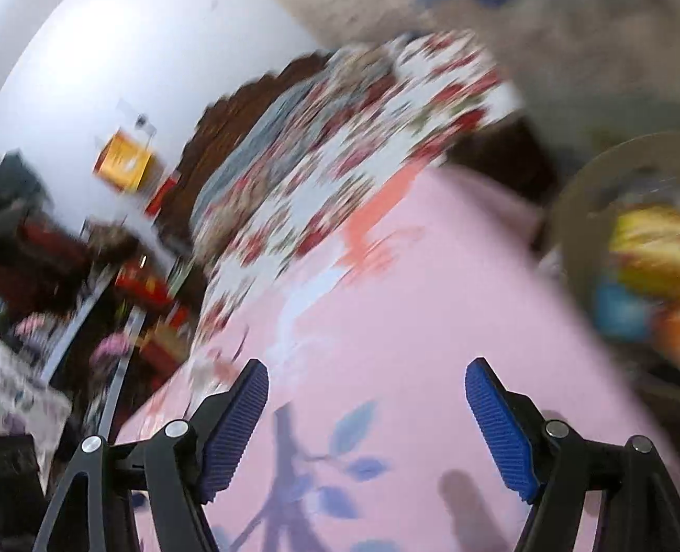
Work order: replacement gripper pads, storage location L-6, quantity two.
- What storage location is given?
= The storage location is L-6.
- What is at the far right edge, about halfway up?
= A round container holding colourful items
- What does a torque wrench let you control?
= It lets you control how much turning force is applied to a fastener such as a bolt.
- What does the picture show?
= A tilted view of a bed with a pink cover and floral bedding, seen from behind a gripper with two blue-padded fingers, with cluttered shelves to the left and a round container to the right.
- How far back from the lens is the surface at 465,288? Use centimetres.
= 20.7
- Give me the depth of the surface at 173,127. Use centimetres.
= 195.3
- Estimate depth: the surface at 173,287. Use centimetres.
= 195.8
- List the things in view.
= There are gripper fingers, a bed with pink and floral covers, a dark brown headboard, cluttered shelves, a yellow object by the wall and a round container with colourful items.
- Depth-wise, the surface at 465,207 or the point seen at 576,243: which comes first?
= point seen at 576,243
